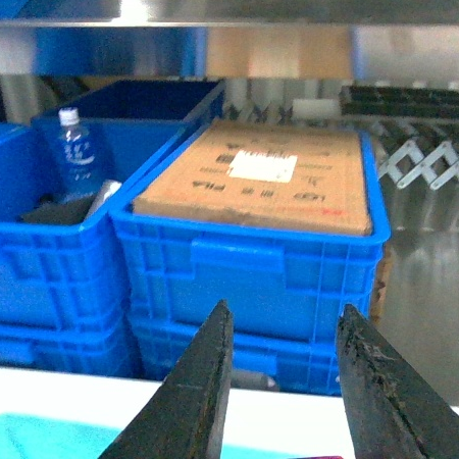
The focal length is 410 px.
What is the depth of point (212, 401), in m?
0.073
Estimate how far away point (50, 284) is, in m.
0.472
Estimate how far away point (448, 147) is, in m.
1.161
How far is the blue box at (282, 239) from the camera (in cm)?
46.1
